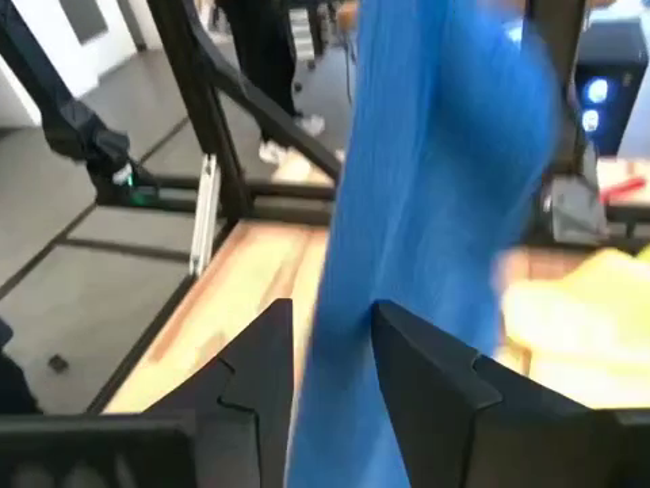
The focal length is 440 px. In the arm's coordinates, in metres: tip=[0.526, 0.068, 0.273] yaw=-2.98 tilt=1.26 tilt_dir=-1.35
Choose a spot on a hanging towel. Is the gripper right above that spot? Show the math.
Hanging towel: at (412, 163)
Going straight down, the gripper lands at: (344, 318)
Error right in the picture ≈ 0.020 m
Error up in the picture ≈ 0.010 m
Picture right, in the arm's axes = (cos(yaw), sin(yaw)) = (cos(-2.98), sin(-2.98)) = (-0.987, -0.161)
Picture up, in the arm's axes = (-sin(yaw), cos(yaw)) = (0.161, -0.987)
Move = error right × picture right + error up × picture up = 0.020 × (-0.987, -0.161) + 0.010 × (0.161, -0.987) = (-0.018, -0.013) m
New position = tip + move = (0.526, 0.068) + (-0.018, -0.013) = (0.508, 0.055) m
Distance to move = √((-0.018)² + (-0.013)²) = 0.022 m
Lined up (within 0.02 m)? 0.022 ≥ 0.02, so no
